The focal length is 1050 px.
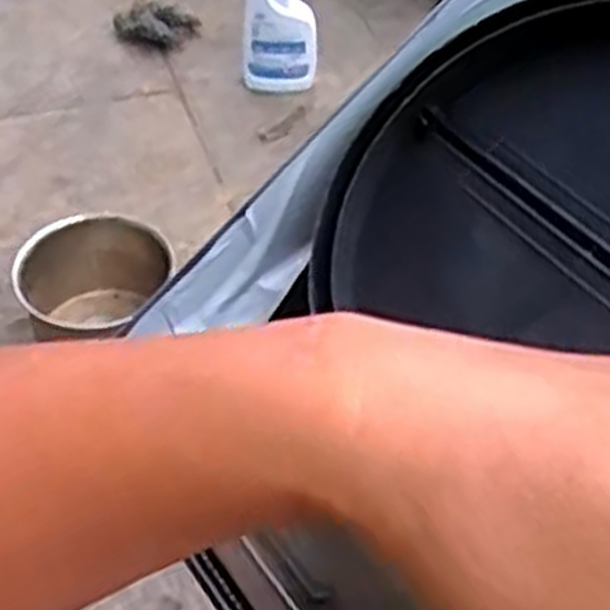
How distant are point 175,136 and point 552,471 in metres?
1.157

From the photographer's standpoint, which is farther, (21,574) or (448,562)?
(21,574)

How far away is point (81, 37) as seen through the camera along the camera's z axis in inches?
58.36

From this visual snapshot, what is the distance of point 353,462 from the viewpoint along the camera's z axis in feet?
0.674

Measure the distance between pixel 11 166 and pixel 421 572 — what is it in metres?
1.125

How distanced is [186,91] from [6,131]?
0.265 meters

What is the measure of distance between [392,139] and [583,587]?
0.809 ft

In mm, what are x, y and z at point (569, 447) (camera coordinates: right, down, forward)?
(48, 26, 194)

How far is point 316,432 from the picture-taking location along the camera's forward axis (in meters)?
0.206

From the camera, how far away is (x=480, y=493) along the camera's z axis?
0.198m

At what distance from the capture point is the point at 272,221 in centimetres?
42.5

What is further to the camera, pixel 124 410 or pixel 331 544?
pixel 331 544

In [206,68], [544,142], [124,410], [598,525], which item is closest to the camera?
[598,525]

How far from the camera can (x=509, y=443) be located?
0.197 metres

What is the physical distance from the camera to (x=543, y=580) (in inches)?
7.58

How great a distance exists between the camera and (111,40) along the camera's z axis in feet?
4.849

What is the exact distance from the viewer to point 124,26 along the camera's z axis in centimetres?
147.3

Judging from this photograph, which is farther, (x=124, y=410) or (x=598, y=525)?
(x=124, y=410)

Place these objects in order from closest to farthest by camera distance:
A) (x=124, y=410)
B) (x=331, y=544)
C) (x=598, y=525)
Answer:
(x=598, y=525)
(x=124, y=410)
(x=331, y=544)

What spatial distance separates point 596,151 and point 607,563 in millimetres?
227

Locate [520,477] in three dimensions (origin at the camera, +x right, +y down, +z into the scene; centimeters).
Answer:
(3.9, 3.1, 19.5)

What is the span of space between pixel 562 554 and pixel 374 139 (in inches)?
9.46

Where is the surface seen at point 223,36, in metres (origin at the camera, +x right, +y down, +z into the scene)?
(-0.119, -0.391, 1.520)
